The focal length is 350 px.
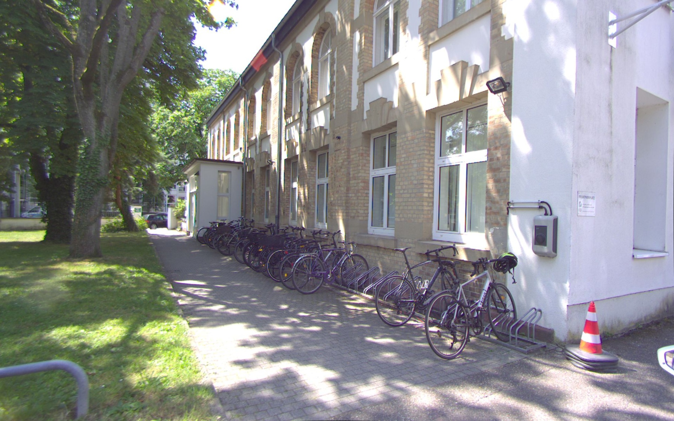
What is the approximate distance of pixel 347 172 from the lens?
27.8ft

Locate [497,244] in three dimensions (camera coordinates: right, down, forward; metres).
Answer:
(2.27, 0.43, 4.96)

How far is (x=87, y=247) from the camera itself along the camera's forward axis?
8350mm

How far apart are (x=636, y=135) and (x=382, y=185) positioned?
444cm

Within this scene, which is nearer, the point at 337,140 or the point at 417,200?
the point at 417,200

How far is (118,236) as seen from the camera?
15.8 m

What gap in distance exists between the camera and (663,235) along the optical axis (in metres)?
5.49

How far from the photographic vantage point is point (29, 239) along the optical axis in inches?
538

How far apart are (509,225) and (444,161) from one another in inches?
74.8

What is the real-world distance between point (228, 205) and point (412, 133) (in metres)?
12.6

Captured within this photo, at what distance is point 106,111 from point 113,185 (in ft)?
46.8

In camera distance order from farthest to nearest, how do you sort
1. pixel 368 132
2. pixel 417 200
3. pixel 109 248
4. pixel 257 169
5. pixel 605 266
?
pixel 257 169, pixel 109 248, pixel 368 132, pixel 417 200, pixel 605 266

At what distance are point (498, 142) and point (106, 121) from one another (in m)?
9.00

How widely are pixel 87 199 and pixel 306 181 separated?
18.4 ft

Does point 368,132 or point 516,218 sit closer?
point 516,218

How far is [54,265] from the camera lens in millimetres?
7075

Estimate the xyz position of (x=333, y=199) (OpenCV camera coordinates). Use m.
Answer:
(-0.16, -0.33, 8.91)

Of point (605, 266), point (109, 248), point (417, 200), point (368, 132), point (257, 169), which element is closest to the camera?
point (605, 266)

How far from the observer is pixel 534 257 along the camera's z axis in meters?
4.34

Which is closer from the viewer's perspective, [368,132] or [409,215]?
[409,215]

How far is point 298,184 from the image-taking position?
36.1ft

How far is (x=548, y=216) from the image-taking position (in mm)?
4125

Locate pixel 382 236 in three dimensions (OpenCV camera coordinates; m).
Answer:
(0.88, 0.47, 7.15)
